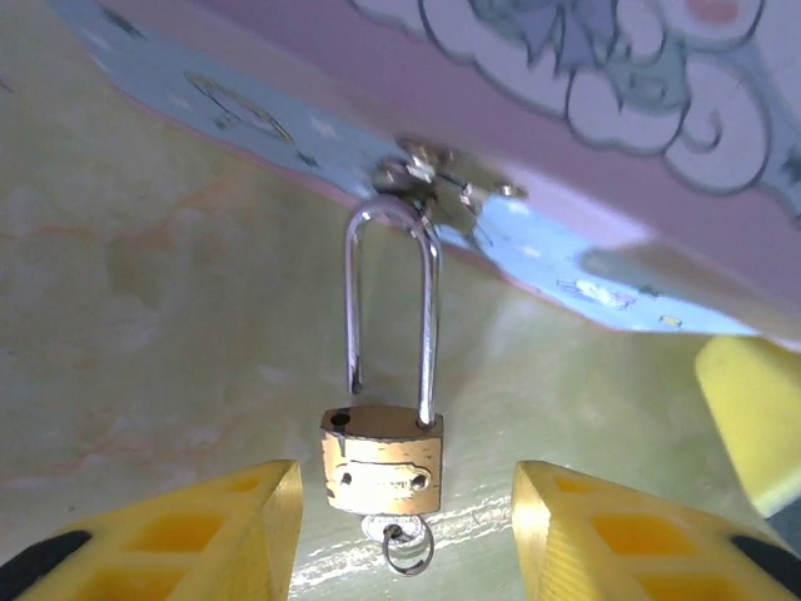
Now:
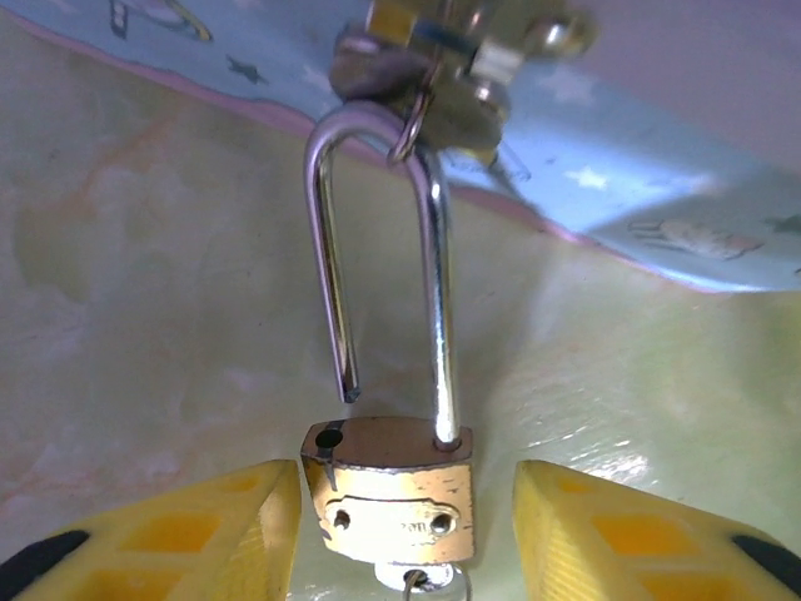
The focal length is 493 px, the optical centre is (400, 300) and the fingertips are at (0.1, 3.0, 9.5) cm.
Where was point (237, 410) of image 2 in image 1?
[266, 397]
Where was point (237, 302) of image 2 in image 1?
[272, 316]
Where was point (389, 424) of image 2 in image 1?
[384, 409]
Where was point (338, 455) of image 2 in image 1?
[348, 429]
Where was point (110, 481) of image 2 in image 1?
[165, 447]
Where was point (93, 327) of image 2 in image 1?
[161, 327]
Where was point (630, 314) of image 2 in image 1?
[559, 343]
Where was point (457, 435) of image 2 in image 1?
[433, 418]
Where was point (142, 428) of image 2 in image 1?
[192, 407]
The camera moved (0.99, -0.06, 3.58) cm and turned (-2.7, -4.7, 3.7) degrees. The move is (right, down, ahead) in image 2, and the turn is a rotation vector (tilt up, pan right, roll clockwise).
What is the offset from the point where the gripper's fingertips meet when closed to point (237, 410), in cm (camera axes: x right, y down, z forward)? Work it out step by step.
Same point in image 1: (266, 397)
Lens distortion: small
With the camera's turn undone = (266, 397) rotated by (2.7, 4.7, -3.7) degrees = (315, 378)
Shift in x = 315 − 237 = 78 px
Pixels from centre = 315 − 400 = -85 px
Depth = (focal length × move right − pixels from centre × move ahead) / shift = (493 × 0.99 − (-85) × 3.58) / 78 = (488.07 − (-304.3)) / 78 = 792.37 / 78 = 10.2 cm
Right of the camera = (x − centre x) × depth / focal length = (237 − 400) × 10.2 / 493 = -3.4 cm
Down from the camera = (y − centre y) × depth / focal length = (410 − 300) × 10.2 / 493 = 2.3 cm
From the fingertips = (right, down, depth) − fingertips = (-3.4, 2.3, 10.2) − (0.1, 3.0, 9.5) = (-3.5, -0.7, 0.7) cm
Would the fingertips close on that exact spot? maybe
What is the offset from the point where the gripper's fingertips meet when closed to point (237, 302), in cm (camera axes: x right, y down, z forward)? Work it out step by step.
Same point in image 1: (272, 316)
Lens distortion: small
With the camera's turn undone = (272, 316) rotated by (2.7, 4.7, -3.7) degrees = (315, 299)
Shift in x = 315 − 237 = 78 px
Pixels from centre = 315 − 400 = -85 px
Depth = (focal length × move right − pixels from centre × move ahead) / shift = (493 × 0.99 − (-85) × 3.58) / 78 = (488.07 − (-304.3)) / 78 = 792.37 / 78 = 10.2 cm
Right of the camera = (x − centre x) × depth / focal length = (237 − 400) × 10.2 / 493 = -3.4 cm
Down from the camera = (y − centre y) × depth / focal length = (302 − 300) × 10.2 / 493 = 0.0 cm
From the fingertips = (right, down, depth) − fingertips = (-3.4, 0.0, 10.2) − (0.1, 3.0, 9.5) = (-3.5, -3.0, 0.7) cm
Would the fingertips close on that exact spot? no
